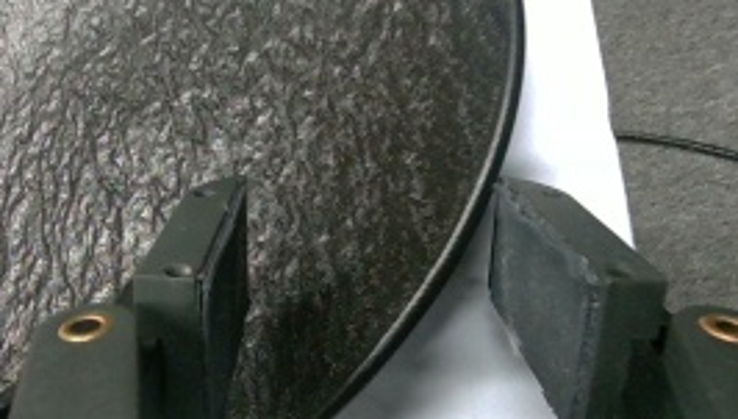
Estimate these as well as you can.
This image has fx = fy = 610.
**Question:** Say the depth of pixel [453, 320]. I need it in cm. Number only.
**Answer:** 11.9

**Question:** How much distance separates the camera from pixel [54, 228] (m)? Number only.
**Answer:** 0.152

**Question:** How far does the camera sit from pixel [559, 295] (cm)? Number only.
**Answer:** 7.7

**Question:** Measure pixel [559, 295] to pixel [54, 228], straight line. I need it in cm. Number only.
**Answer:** 13.0

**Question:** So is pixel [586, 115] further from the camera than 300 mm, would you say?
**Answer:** no

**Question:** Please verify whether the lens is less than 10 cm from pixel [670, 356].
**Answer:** yes

